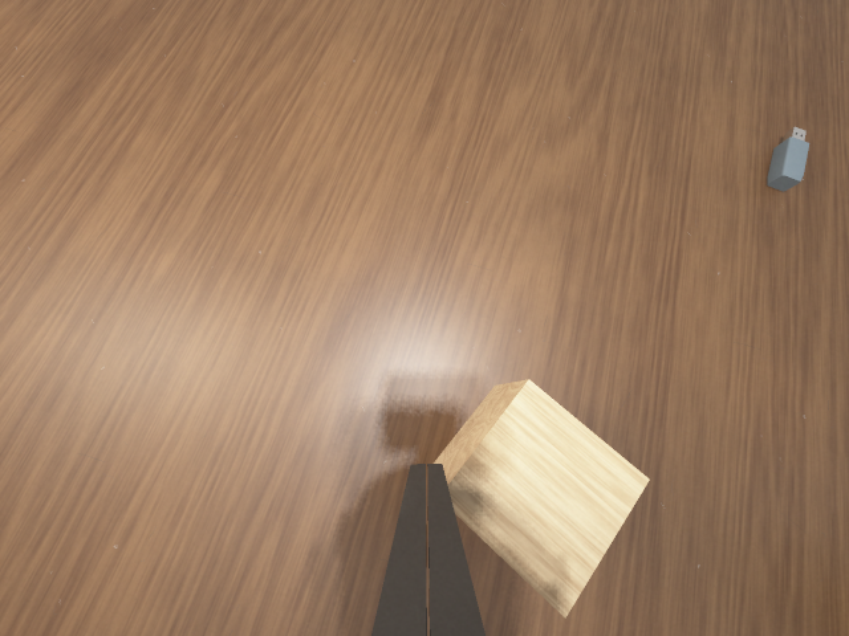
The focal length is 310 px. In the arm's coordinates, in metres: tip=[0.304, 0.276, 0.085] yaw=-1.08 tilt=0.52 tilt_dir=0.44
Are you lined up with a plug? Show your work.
Plug: at (788, 160)
Where the gripper would land: (423, 448)
Error right in the picture ≈ 0.236 m
Error up in the picture ≈ 0.171 m
Picture right, in the arm's axes = (cos(yaw), sin(yaw)) = (cos(-1.08), sin(-1.08)) = (0.471, -0.882)
Picture up, in the arm's axes = (-sin(yaw), cos(yaw)) = (0.882, 0.471)
Move = error right × picture right + error up × picture up = 0.236 × (0.471, -0.882) + 0.171 × (0.882, 0.471) = (0.262, -0.128) m
New position = tip + move = (0.304, 0.276) + (0.262, -0.128) = (0.566, 0.148) m
Distance to move = √(0.262² + (-0.128)²) = 0.292 m
Lined up (within 0.02 m)? 0.292 ≥ 0.02, so no
